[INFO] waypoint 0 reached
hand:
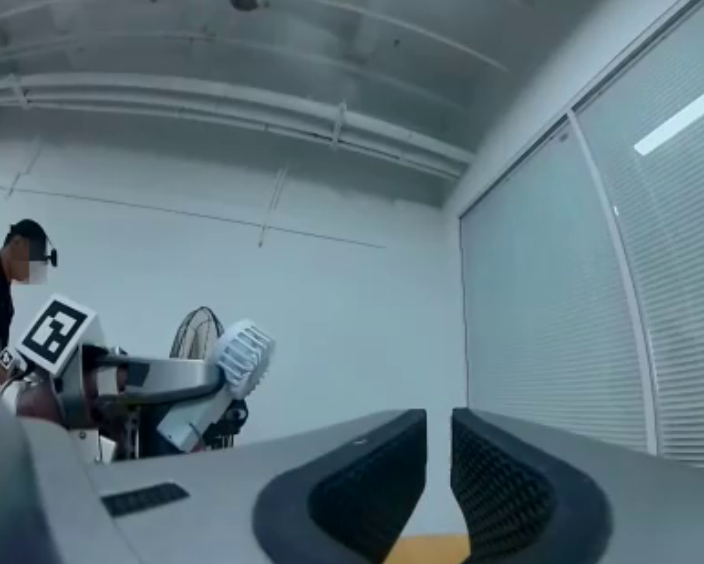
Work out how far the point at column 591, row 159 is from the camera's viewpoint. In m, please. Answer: ~0.786 meters
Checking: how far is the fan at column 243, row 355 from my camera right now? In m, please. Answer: ~0.248 meters
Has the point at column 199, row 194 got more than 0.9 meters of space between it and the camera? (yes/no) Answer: yes
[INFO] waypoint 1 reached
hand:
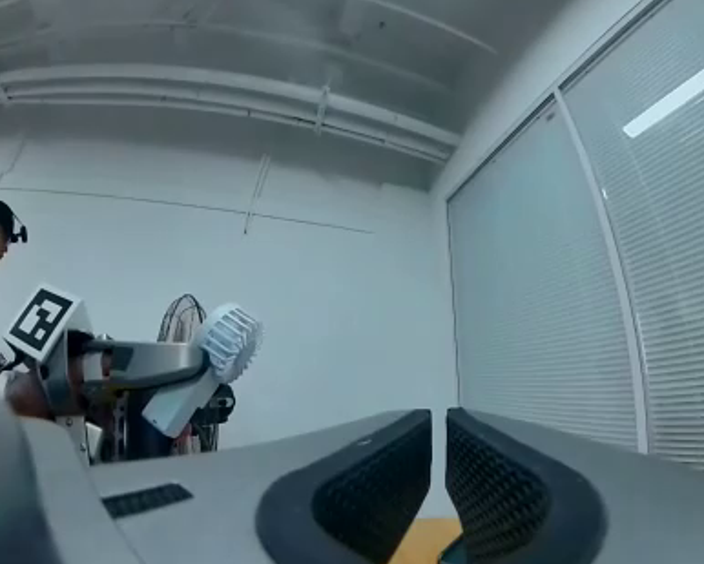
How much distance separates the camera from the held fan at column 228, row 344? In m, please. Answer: ~0.236 meters
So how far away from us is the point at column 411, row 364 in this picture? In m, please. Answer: ~1.747 meters
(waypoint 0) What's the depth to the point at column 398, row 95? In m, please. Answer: ~2.276 meters
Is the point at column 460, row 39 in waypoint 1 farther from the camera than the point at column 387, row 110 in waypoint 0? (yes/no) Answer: no
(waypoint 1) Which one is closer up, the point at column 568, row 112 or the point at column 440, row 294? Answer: the point at column 568, row 112
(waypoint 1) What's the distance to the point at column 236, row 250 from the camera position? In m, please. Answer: ~1.907 meters
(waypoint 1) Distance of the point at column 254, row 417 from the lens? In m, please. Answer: ~1.553 meters
